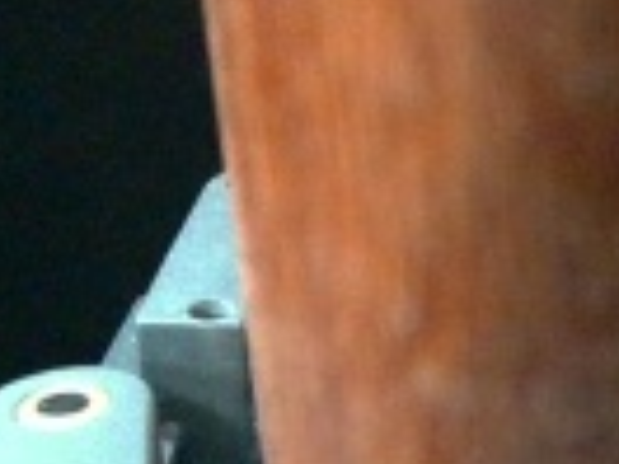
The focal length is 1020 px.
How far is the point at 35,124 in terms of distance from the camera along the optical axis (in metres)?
1.22

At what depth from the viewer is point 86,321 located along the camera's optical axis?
1.30 metres

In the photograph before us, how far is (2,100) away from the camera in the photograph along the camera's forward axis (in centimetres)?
119.5

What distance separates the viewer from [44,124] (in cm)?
122.1

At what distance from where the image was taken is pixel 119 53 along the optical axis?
124.3 centimetres

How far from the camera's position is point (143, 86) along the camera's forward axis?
1.26 metres

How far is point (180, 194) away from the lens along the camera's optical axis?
1314 mm

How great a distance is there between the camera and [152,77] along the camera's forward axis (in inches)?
49.85

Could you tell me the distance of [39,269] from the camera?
1258 millimetres

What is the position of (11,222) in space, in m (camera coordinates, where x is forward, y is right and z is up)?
(1.231, -0.339, 0.010)
